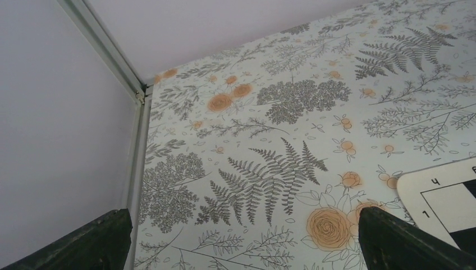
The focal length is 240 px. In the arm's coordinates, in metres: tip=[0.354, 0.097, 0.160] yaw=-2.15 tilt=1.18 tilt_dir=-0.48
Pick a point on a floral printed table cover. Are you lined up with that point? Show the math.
Floral printed table cover: pixel (323, 109)
Spot straight below the gripper: below the picture
Gap right in the picture ≈ 0.073 m
Gap up in the picture ≈ 0.203 m
Picture right, in the arm's axes = (cos(yaw), sin(yaw)) = (cos(-2.15), sin(-2.15)) = (-0.547, -0.837)
Picture up, in the arm's axes = (-sin(yaw), cos(yaw)) = (0.837, -0.547)
Move = gap right × picture right + gap up × picture up = 0.073 × (-0.547, -0.837) + 0.203 × (0.837, -0.547) = (0.130, -0.172) m
Target = tip + move = (0.354, 0.097) + (0.130, -0.172) = (0.484, -0.075) m
Distance to move = √(0.130² + (-0.172)²) = 0.216 m
Lined up (within 0.02 m)? 0.216 ≥ 0.02, so no
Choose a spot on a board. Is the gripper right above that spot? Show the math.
Board: pixel (436, 188)
Spot straight below the gripper: below the picture
Gap right in the picture ≈ 0.148 m
Gap up in the picture ≈ 0.075 m
Picture right, in the arm's axes = (cos(yaw), sin(yaw)) = (cos(-2.15), sin(-2.15)) = (-0.547, -0.837)
Picture up, in the arm's axes = (-sin(yaw), cos(yaw)) = (0.837, -0.547)
Move = gap right × picture right + gap up × picture up = 0.148 × (-0.547, -0.837) + 0.075 × (0.837, -0.547) = (-0.018, -0.165) m
Target = tip + move = (0.354, 0.097) + (-0.018, -0.165) = (0.336, -0.068) m
Distance to move = √((-0.018)² + (-0.165)²) = 0.166 m
Lined up (within 0.02 m)? 0.166 ≥ 0.02, so no
